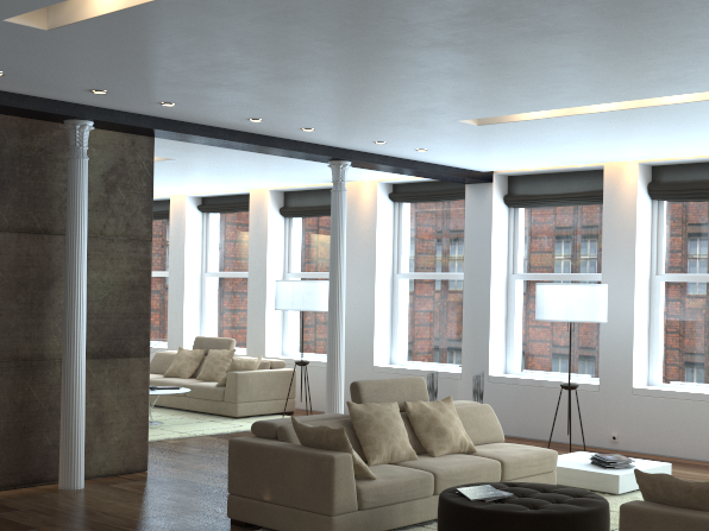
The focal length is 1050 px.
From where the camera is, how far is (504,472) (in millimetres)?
7759

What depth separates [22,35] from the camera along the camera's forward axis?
19.7 feet

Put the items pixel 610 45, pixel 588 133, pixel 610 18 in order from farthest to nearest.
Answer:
pixel 588 133
pixel 610 45
pixel 610 18

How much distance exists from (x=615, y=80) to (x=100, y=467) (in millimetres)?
5177

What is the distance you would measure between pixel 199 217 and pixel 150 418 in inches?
184

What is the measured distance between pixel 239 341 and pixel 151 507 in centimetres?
797

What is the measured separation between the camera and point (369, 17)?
5.41 meters

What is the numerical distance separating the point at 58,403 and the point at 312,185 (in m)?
6.30

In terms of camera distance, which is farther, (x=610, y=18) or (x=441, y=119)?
(x=441, y=119)

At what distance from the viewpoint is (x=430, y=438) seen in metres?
7.78

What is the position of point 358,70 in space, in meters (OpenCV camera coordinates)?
(0.03, -1.23, 6.70)

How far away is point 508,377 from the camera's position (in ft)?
38.9

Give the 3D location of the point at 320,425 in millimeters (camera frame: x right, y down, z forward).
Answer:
(-233, 1112, 7275)

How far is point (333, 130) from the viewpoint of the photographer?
917cm

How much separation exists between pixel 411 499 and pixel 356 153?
14.4ft

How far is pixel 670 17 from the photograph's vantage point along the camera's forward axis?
5.23 m

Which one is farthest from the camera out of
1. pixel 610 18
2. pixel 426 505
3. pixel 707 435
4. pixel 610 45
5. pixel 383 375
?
pixel 383 375

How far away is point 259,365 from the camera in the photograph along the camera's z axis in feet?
44.3

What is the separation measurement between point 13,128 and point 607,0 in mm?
5041

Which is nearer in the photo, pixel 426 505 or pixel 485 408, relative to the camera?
pixel 426 505

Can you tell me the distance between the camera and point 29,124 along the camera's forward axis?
836 cm

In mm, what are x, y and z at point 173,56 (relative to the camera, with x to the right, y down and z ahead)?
(-1092, -1261, 6443)

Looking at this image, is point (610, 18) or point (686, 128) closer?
point (610, 18)
